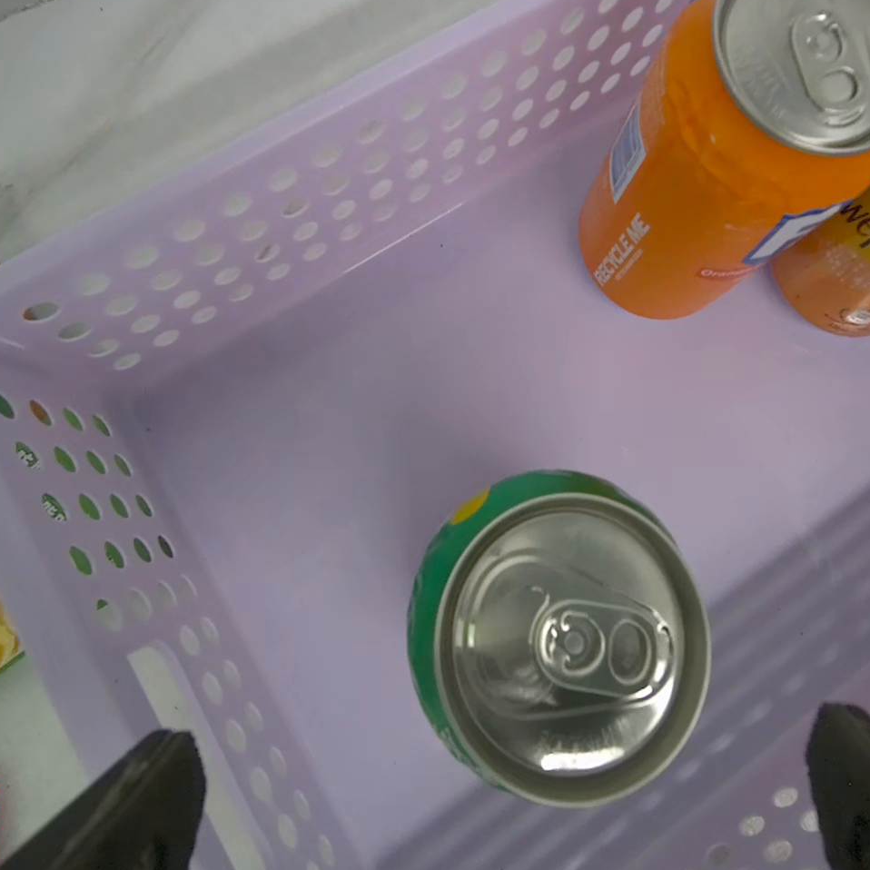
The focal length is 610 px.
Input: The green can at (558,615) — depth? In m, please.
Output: about 0.126m
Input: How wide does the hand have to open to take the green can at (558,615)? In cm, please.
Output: about 6.2cm
